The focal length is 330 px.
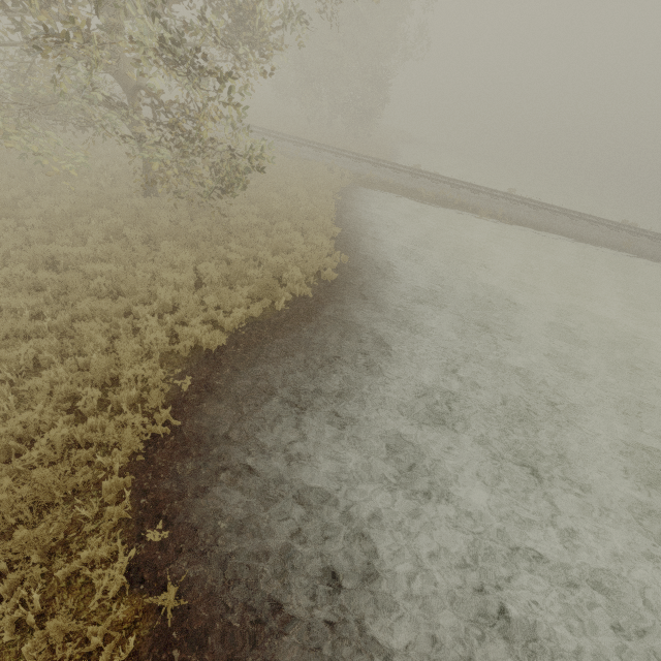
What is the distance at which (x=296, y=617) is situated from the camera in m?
4.37

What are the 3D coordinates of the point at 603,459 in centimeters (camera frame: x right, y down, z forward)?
(647, 305, 783)

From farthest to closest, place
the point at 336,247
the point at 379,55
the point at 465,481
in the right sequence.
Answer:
the point at 379,55
the point at 336,247
the point at 465,481

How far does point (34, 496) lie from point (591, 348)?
1521cm

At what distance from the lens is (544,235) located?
21391 mm

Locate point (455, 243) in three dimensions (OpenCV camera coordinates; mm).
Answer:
(6502, -4522, 17125)

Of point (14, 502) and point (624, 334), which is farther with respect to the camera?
point (624, 334)

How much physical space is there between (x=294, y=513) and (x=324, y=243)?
30.1 ft

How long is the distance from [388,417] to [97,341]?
618cm

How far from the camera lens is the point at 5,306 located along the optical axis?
23.2ft

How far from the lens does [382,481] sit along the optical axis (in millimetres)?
6133

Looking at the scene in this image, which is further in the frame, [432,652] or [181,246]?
[181,246]

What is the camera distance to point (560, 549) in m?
5.92

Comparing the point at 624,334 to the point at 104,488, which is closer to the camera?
the point at 104,488

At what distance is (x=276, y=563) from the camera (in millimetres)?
4773

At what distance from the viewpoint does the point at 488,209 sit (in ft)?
71.4

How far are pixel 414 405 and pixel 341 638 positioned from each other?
4.49m

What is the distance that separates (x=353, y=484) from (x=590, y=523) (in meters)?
4.78

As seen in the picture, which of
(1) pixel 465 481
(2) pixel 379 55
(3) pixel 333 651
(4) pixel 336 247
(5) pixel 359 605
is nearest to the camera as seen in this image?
(3) pixel 333 651

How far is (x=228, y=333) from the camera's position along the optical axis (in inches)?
320

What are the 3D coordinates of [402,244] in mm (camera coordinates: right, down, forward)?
(3290, -3953, 15148)
